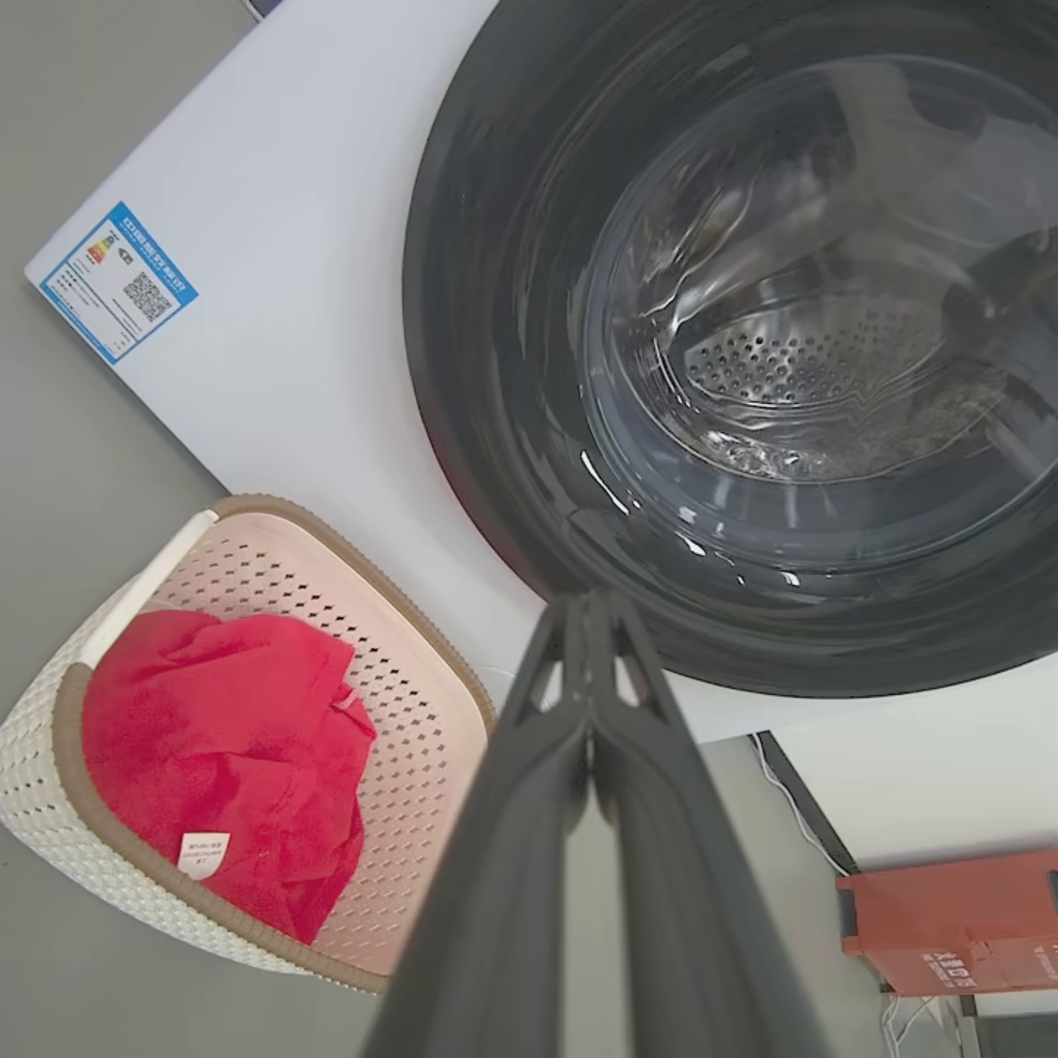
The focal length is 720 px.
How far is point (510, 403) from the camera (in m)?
0.448
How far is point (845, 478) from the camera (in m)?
0.502
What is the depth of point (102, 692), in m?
0.422
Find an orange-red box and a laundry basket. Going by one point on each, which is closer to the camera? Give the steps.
Orange-red box: at (974, 927), depth ≈ 128.6 cm
Laundry basket: at (256, 560), depth ≈ 49.3 cm
Depths: 49.3 < 128.6
Closer: laundry basket
